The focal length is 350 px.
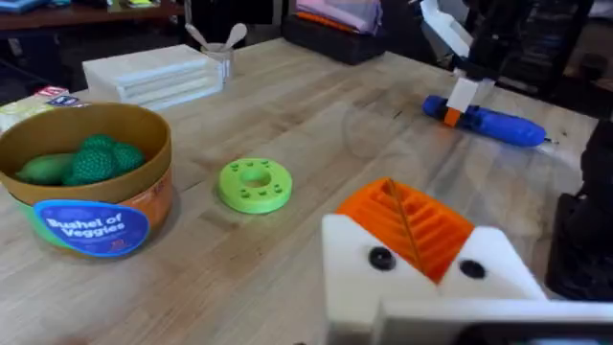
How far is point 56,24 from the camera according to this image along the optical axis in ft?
3.967

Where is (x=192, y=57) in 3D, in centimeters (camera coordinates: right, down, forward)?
(-20.0, -21.3, 62.3)

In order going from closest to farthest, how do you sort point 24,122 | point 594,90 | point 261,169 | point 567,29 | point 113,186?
point 113,186 → point 24,122 → point 261,169 → point 567,29 → point 594,90

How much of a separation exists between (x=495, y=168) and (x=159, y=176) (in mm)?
485

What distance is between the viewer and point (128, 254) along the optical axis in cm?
33.8

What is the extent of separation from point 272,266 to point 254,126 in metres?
0.279

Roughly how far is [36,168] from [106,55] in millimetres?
2741

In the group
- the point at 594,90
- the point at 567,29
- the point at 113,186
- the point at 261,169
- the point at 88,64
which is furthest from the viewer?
the point at 594,90

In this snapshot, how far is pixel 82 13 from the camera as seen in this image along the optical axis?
1.261 m

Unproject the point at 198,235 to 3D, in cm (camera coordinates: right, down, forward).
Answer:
(-11.0, 6.2, 36.6)

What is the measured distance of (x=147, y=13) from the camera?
4.676 feet

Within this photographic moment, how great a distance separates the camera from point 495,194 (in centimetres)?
48.5

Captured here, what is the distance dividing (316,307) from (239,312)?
2.68 inches

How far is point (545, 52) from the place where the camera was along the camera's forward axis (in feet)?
4.823

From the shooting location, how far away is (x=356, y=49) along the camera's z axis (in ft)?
2.684

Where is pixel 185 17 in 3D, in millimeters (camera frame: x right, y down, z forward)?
(-891, -1190, 2623)

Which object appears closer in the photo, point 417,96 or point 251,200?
point 251,200

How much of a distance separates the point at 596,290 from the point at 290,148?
387 mm

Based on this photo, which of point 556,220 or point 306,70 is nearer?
point 556,220

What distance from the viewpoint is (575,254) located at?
38.3 cm

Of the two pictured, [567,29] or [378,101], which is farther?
[567,29]

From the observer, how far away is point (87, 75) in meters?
0.553

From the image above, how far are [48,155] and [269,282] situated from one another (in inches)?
9.17
